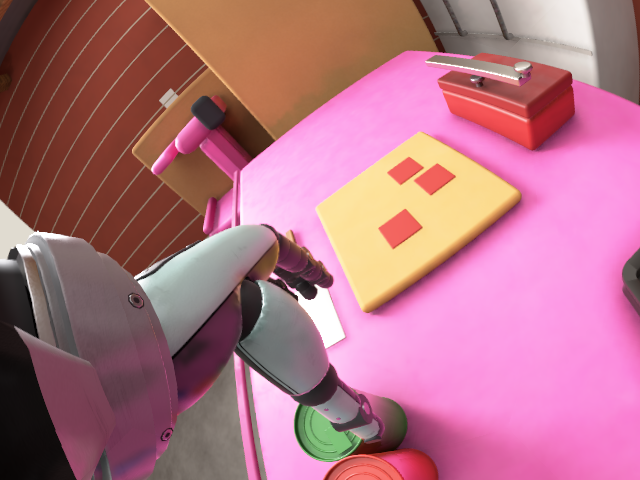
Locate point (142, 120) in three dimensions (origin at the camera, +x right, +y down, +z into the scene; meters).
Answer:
(-1.364, -0.919, 1.695)

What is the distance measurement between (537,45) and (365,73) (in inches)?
33.85

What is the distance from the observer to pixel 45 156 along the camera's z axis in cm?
150.6

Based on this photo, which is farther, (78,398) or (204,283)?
(204,283)

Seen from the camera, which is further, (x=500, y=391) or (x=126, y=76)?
(x=126, y=76)

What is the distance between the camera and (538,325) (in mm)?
207

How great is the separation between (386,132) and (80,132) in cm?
239.5

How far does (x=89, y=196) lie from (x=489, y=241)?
9.180 ft

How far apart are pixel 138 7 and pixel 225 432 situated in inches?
111.85

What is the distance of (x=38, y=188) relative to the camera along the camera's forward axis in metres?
1.619

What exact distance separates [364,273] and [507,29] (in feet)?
4.769

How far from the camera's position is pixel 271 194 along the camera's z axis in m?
0.718

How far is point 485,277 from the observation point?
274 millimetres

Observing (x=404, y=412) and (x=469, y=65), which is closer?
(x=404, y=412)

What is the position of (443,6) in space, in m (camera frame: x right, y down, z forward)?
(0.723, -1.367, 1.103)

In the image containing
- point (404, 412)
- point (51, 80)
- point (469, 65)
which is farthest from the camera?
point (51, 80)

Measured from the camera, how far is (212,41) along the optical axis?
0.834 m

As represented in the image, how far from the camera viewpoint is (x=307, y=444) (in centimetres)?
18.2

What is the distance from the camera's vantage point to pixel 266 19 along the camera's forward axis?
0.834 m

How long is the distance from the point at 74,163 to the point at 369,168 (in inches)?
100.08

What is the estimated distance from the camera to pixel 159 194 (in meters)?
2.090

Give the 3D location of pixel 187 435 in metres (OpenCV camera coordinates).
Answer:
(-0.876, 1.292, 1.370)

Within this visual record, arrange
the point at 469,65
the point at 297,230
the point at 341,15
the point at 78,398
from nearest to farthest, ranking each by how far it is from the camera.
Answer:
the point at 78,398 → the point at 469,65 → the point at 297,230 → the point at 341,15
